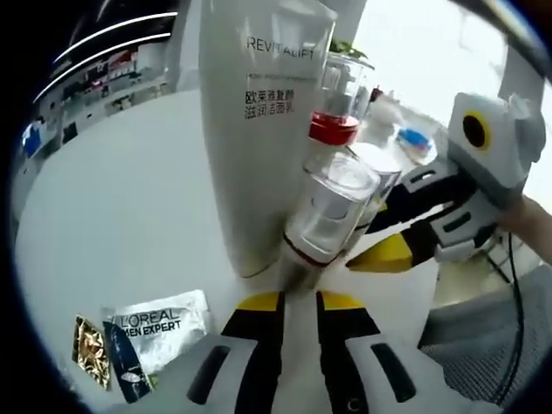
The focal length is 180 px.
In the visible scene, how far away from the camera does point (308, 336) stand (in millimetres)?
118

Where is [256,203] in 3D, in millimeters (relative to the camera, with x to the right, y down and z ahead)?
(-8, -1, 75)

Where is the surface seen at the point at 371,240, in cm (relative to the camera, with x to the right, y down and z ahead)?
(11.3, 3.9, 19.7)

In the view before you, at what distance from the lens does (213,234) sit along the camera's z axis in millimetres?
181

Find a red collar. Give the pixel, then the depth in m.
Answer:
(335,127), 0.081 m

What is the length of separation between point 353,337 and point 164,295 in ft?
0.485

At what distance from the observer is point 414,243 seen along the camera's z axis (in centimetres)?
9.3

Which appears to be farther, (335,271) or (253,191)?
(335,271)

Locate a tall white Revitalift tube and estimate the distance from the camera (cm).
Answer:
[259,129], 5.5 cm

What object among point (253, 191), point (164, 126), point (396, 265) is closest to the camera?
point (253, 191)

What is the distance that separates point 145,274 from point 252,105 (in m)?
0.173

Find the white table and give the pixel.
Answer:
[128, 207]

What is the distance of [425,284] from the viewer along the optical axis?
0.153 metres

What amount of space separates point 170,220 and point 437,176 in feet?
0.875

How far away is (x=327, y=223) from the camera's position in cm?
6.8

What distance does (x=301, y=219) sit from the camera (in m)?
0.076

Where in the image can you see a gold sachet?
[89,347]

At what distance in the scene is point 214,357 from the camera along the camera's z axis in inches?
1.95

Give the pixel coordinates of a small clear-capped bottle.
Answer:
(333, 207)

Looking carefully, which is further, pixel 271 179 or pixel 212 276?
pixel 212 276

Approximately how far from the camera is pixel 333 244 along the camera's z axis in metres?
0.071

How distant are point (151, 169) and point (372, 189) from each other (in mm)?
308
